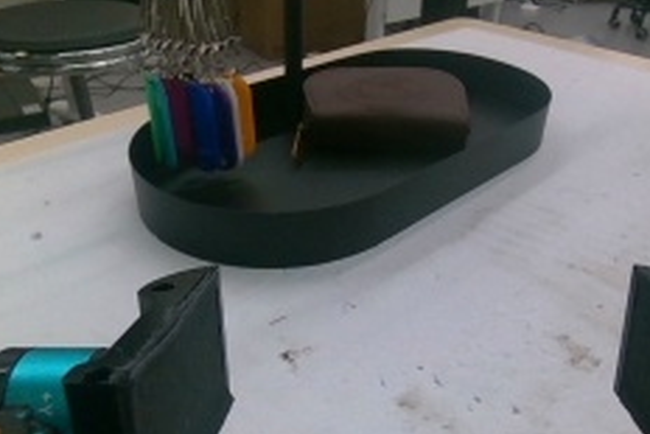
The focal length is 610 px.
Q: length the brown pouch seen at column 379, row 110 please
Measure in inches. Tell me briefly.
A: Looks like 4.0 inches.
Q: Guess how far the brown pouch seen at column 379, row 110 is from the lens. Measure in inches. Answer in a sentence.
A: It's roughly 14.8 inches from the lens.
